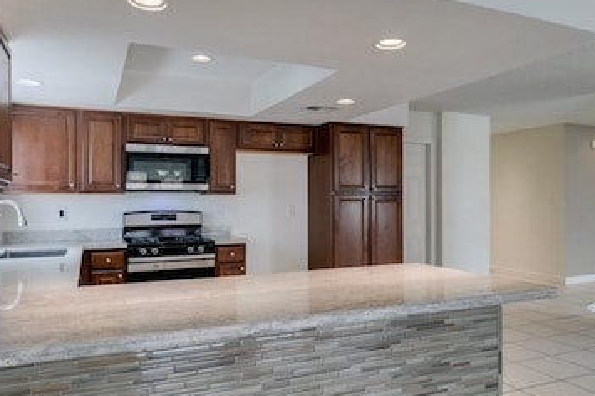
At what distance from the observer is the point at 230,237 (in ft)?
16.9

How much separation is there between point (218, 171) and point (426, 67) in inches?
99.6

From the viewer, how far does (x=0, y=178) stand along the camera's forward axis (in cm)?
236

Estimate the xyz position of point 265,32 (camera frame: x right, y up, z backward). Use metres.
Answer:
(-0.15, 0.79, -2.31)

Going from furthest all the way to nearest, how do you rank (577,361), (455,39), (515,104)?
1. (515,104)
2. (577,361)
3. (455,39)

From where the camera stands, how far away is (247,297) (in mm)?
1841

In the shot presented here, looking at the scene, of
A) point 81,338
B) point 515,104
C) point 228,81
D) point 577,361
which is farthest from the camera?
point 515,104

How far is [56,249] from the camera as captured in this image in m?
3.97

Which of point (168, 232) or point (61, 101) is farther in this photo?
point (168, 232)

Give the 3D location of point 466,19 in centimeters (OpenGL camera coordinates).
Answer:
(74, 78, -207)

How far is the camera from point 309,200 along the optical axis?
5.53m

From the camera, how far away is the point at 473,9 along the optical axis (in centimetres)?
195

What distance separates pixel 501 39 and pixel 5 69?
2487mm

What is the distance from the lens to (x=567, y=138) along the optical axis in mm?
6901

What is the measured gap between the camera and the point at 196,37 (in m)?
2.39

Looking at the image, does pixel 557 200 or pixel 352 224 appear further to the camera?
pixel 557 200

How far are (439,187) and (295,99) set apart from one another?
3059 mm

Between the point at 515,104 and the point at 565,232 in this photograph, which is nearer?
the point at 515,104

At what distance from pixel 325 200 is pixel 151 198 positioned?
1.80 metres

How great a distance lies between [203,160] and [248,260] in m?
1.25

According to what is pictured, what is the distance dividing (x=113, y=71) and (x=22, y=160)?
1608mm

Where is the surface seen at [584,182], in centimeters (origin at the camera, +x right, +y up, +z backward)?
(429, 24, -701)

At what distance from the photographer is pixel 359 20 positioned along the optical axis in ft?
6.98
